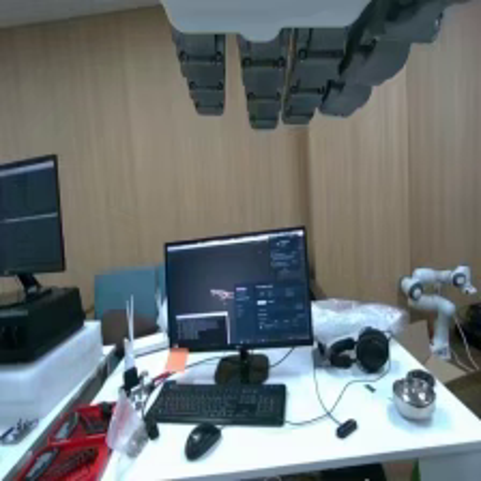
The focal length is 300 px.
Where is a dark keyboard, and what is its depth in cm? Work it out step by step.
Pixel: (241, 404)
Edges: (155, 403), (284, 406)
Apparent size = √((284 − 155)² + (406 − 403)²) = 129 px
Physical size ≈ 43.1 cm
Distance from the camera = focal length × physical size ÷ apparent size = 300 × 43.1 ÷ 129 = 100.2 cm
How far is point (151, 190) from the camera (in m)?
2.76
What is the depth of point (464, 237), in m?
2.87
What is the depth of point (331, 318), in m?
1.16
